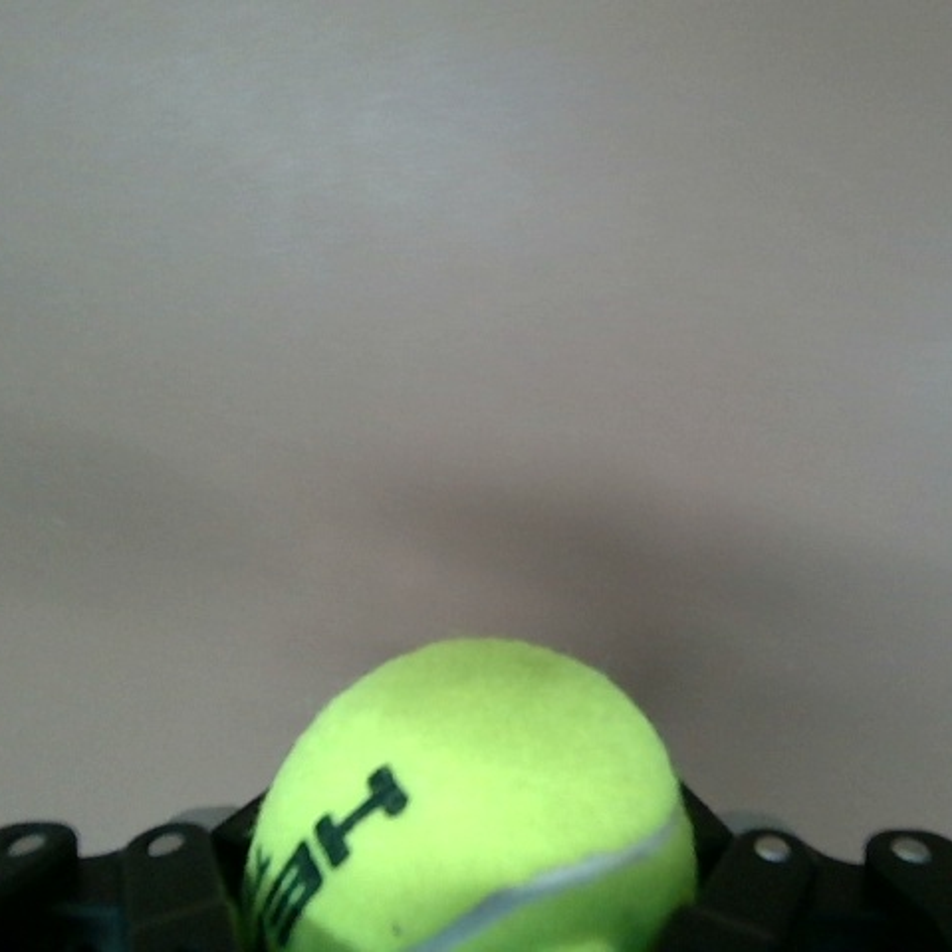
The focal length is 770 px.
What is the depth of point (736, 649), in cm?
31.4
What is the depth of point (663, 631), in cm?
31.1
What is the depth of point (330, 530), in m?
0.296
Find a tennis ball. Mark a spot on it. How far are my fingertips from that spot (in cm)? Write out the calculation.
Where the fingertips would meet: pixel (497, 758), depth ≈ 16.4 cm
Tennis ball: pixel (478, 802), depth ≈ 9.4 cm
Ahead = object depth − fingertip depth = 9.4 − 16.4 = -7.0 cm
Right of the fingertips ≈ 0.2 cm
Down from the fingertips ≈ -2.0 cm
Total distance = √(ahead² + right² + down²) = √((-7.0)² + 0.2² + (-2.0)²) = 7.3 cm
